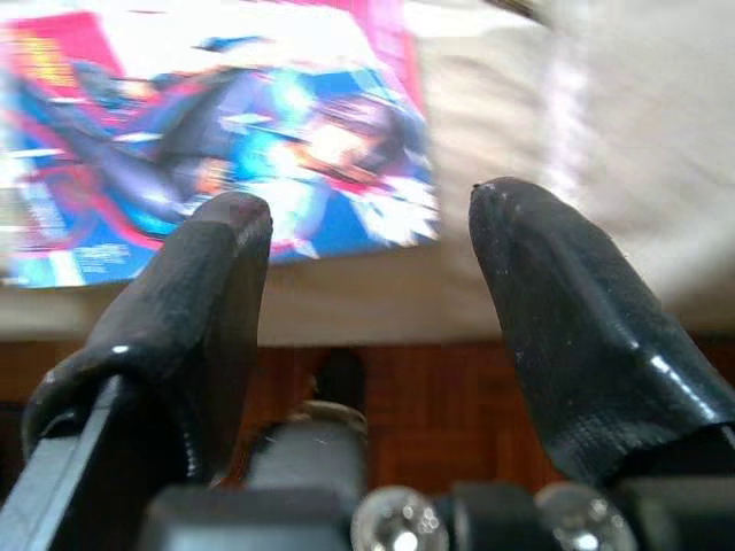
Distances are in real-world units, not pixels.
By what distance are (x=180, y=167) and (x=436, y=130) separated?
13.4 centimetres

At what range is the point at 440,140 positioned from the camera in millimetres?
232

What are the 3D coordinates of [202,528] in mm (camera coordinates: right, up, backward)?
(-16, -25, -45)

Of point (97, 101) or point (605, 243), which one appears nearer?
point (605, 243)

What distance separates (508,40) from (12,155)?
0.861ft

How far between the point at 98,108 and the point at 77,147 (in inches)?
0.93

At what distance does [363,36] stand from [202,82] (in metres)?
0.087

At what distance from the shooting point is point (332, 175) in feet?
0.767

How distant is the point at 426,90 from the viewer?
233mm

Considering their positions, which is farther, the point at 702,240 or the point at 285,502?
the point at 702,240

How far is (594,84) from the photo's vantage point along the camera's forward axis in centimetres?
18.9

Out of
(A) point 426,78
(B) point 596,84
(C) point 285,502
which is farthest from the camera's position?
(A) point 426,78

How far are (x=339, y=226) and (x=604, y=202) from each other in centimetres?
12.5

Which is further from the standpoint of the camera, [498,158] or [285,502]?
[498,158]

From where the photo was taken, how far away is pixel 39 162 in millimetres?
245

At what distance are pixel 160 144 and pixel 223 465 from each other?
0.213 metres

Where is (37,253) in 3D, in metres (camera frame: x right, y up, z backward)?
(-0.178, 0.011, -0.247)

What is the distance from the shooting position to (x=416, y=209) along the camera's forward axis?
0.233 meters

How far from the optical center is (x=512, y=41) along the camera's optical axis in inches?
7.90

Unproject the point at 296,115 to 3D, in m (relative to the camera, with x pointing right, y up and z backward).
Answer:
(-0.035, 0.082, -0.235)

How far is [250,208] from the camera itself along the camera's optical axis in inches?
3.37

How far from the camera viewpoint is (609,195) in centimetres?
20.2

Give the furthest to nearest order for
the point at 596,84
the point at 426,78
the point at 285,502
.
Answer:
the point at 426,78 > the point at 596,84 > the point at 285,502
